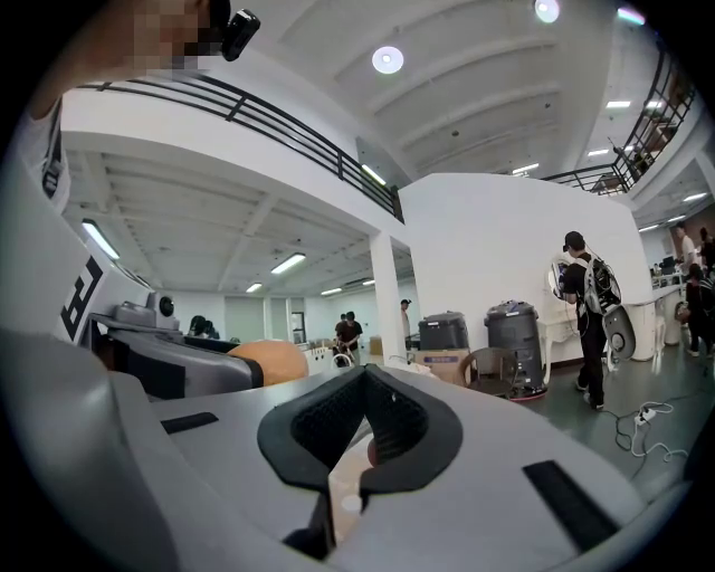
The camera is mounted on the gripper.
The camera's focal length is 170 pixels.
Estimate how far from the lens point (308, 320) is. Roughly 554 centimeters.
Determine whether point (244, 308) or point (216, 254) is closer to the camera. Point (216, 254).
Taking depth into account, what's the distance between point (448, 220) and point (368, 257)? Roughly 192 centimeters.
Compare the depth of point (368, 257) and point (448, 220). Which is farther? Point (368, 257).
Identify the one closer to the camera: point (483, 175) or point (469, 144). Point (483, 175).
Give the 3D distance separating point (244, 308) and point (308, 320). Roughly 220 centimeters.
